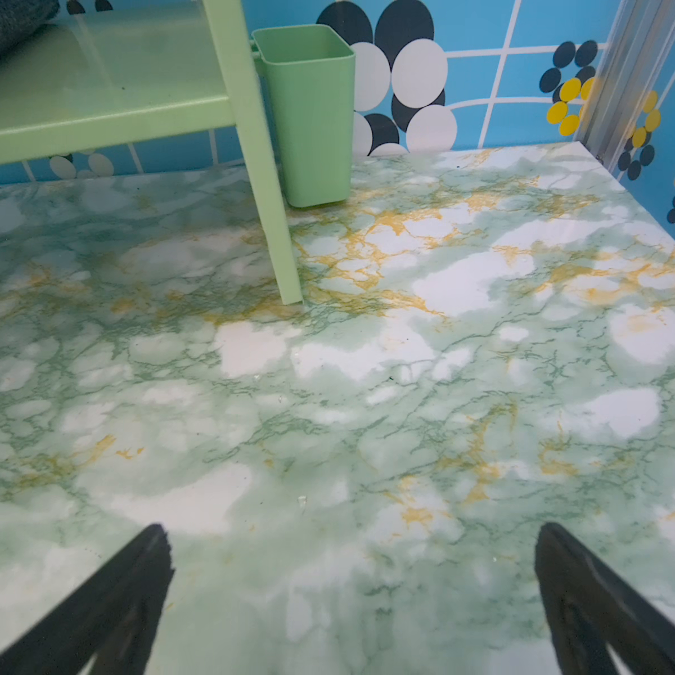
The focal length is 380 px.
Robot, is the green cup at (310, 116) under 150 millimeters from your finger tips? No
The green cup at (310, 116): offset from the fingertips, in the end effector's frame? Left 25 millimeters, up 95 millimeters and forward 250 millimeters
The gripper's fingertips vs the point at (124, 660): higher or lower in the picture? Higher
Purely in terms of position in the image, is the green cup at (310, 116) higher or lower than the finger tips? Higher
